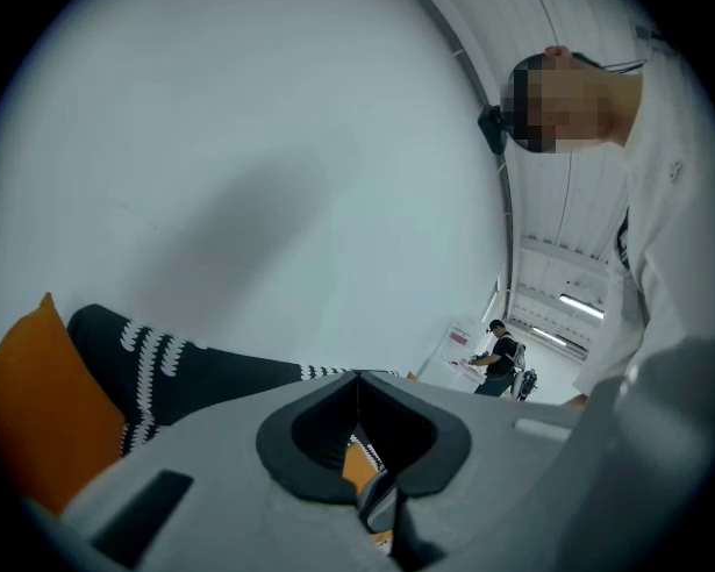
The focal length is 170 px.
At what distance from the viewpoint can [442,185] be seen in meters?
0.858

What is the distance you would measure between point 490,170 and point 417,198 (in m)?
1.201

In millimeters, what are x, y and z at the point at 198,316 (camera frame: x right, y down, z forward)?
(-464, 88, 404)

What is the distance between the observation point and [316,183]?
493 mm

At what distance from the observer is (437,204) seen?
2.887ft

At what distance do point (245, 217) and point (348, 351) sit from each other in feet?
2.310

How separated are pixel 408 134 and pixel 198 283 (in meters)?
0.962

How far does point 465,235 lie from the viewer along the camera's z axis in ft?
3.959

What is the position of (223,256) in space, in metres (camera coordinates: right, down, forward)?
(-0.365, -0.082, 0.410)

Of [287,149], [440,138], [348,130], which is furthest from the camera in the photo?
[440,138]

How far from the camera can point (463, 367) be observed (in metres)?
1.358

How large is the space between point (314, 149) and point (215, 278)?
1.559 ft

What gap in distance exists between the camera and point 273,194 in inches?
17.15

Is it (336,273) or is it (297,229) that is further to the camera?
(336,273)

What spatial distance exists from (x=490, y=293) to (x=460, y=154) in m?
2.258

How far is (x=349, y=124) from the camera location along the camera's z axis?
1.554ft

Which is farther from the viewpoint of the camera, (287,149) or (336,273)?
(336,273)

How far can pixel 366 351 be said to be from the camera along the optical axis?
919 mm

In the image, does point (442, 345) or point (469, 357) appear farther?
point (442, 345)

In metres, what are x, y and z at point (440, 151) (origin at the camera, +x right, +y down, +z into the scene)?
(0.444, -0.728, 0.765)

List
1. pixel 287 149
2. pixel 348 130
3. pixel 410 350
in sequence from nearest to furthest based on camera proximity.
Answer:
pixel 287 149, pixel 348 130, pixel 410 350

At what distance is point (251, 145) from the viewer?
35.1 cm

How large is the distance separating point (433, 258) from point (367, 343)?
2.071ft
